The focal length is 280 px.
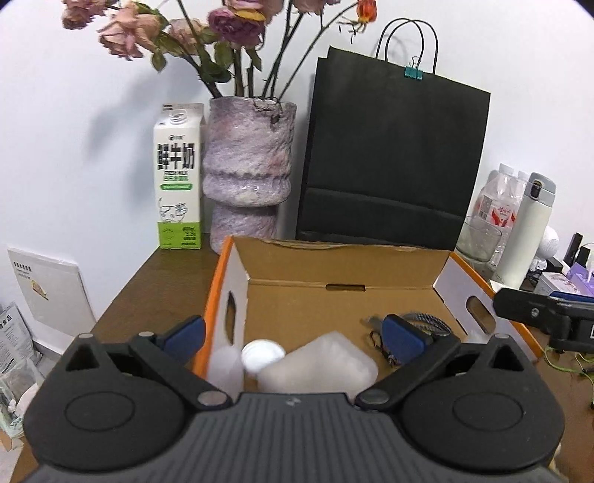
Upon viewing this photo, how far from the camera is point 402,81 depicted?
0.31m

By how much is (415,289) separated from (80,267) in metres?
0.80

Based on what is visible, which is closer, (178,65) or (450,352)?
(450,352)

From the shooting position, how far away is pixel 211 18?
0.20 meters

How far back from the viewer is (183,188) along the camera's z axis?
1.283ft

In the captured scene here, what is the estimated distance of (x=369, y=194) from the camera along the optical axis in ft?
1.24

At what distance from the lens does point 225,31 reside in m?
0.21

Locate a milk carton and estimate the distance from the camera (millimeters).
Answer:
(178, 178), 381 millimeters

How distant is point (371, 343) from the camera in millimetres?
300

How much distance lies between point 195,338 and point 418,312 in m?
0.33

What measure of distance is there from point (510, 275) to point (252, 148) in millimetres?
481

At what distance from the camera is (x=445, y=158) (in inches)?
13.51

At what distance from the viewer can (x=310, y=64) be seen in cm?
38.3

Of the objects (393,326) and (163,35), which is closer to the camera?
(393,326)

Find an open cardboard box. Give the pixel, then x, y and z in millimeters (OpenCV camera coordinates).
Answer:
[334,272], at (56, 32, 378)

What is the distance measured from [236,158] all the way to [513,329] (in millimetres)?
402

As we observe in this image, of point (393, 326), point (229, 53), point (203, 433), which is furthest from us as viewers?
point (229, 53)

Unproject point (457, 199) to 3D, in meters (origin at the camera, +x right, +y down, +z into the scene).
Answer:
(0.246, -0.075, 0.362)

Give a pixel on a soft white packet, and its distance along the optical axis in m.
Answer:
[319, 360], 0.212 m

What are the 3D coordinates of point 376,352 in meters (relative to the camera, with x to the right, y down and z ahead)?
(0.093, 0.116, 0.289)
